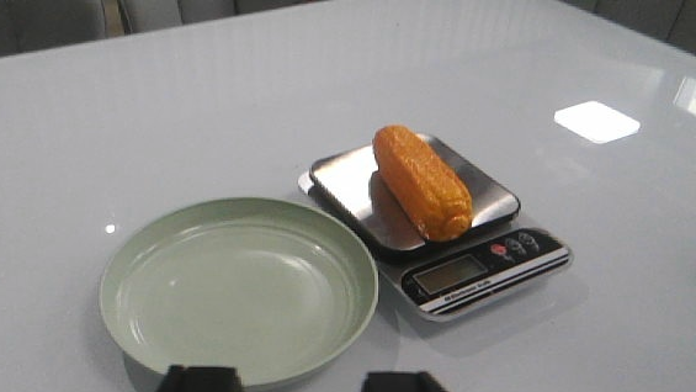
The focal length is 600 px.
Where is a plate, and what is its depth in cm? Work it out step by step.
Location: (259, 286)
Edge pixels: (106, 269), (373, 310)
Apparent size = sqrt((373 - 106)^2 + (310 - 269)^2) = 270 px
Physical size: about 19.5 cm
Depth = focal length * physical size / apparent size = 600 * 19.5 / 270 = 43.3 cm
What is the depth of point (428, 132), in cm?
66.5
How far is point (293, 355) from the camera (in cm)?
40.8
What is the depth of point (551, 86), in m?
0.751
